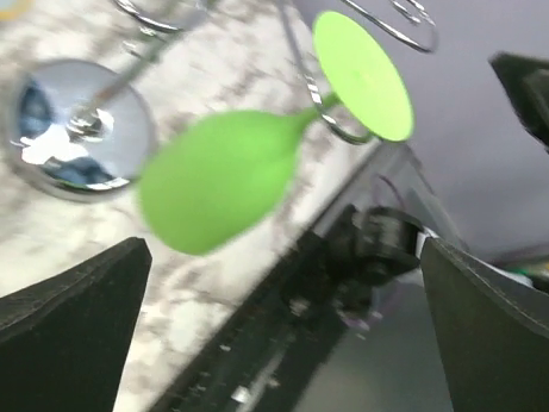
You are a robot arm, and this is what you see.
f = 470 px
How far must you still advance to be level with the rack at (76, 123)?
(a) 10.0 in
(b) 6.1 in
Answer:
a
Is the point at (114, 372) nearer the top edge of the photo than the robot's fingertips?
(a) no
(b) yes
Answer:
a
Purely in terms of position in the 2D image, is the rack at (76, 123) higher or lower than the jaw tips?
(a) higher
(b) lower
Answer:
a
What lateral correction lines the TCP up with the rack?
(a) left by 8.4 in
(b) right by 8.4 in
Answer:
a
